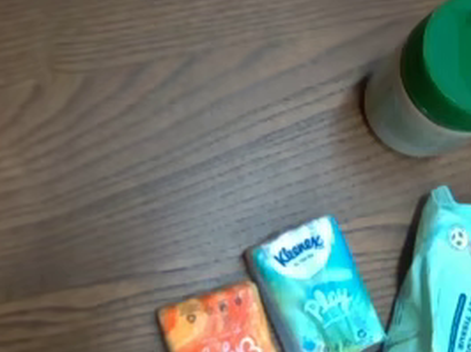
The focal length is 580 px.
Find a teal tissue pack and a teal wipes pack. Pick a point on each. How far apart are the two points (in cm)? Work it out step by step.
Teal tissue pack: at (303, 266), depth ≈ 30.3 cm
Teal wipes pack: at (464, 303), depth ≈ 31.4 cm
Difference in the image plane ≈ 9.3 cm
Depth difference = 31.4 − 30.3 = 1.1 cm
Total distance = √(difference in the image plane² + depth difference²) = √(9.3² + 1.1²) = 9.4 cm
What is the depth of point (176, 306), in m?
0.297
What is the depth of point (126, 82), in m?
0.341
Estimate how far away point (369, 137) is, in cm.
34.9
